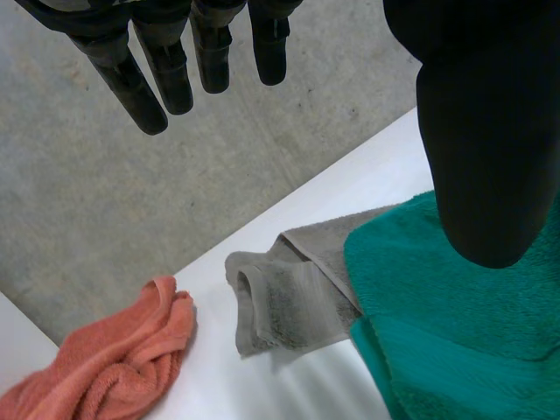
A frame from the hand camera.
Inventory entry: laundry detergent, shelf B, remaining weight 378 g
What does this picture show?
A black robotic hand hovers above a white surface with coral, grey and teal towels on it, and a concrete-like grey floor is visible beyond.

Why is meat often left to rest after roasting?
Resting helps the meat keep its juices when it is sliced.

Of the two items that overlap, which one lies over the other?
The teal towel lies partly over the grey towel.

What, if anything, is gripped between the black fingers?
Nothing, as far as can be seen.

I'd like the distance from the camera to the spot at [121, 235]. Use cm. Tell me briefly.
Somewhere near 66.0 centimeters.

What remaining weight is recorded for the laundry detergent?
The recorded remaining weight is 378 g.

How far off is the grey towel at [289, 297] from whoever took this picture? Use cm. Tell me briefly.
33.9 centimeters, roughly.

